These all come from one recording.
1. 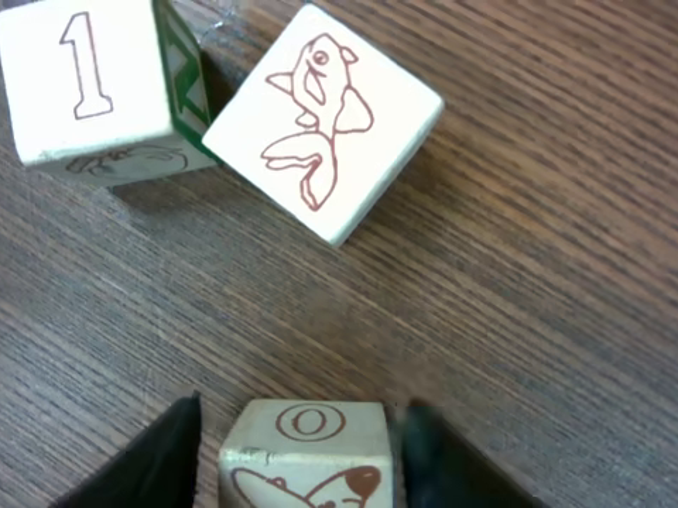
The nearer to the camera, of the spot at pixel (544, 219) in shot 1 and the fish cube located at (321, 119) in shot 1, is the fish cube located at (321, 119) in shot 1.
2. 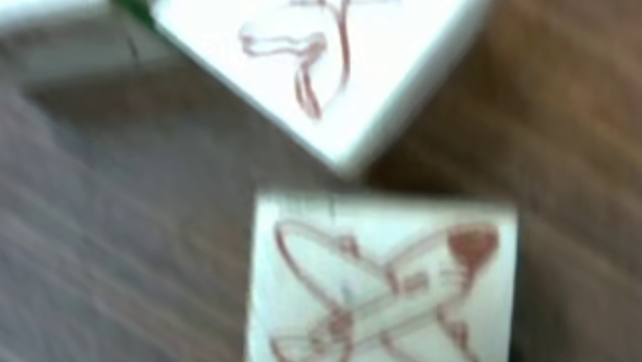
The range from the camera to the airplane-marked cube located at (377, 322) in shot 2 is 3.1in.
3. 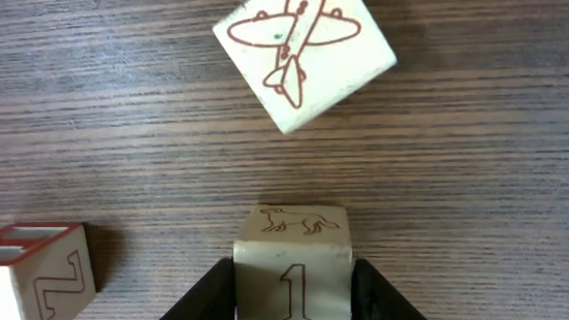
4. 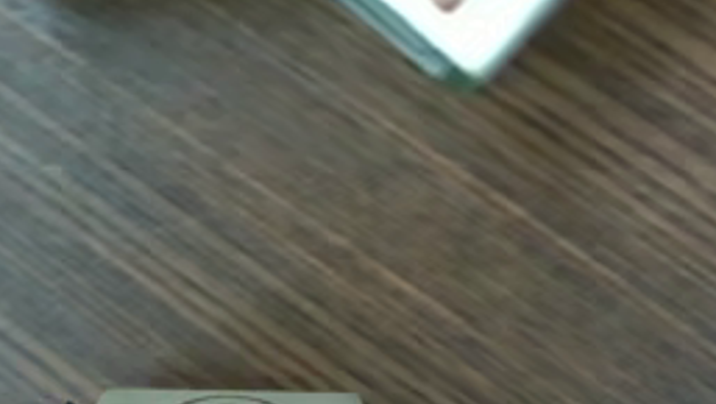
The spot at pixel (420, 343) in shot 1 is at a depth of 4.2in.
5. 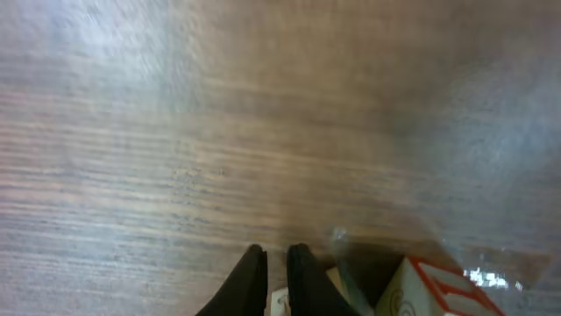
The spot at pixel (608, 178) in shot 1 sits 4.1in from the camera.
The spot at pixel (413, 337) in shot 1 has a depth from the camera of 4.2in.
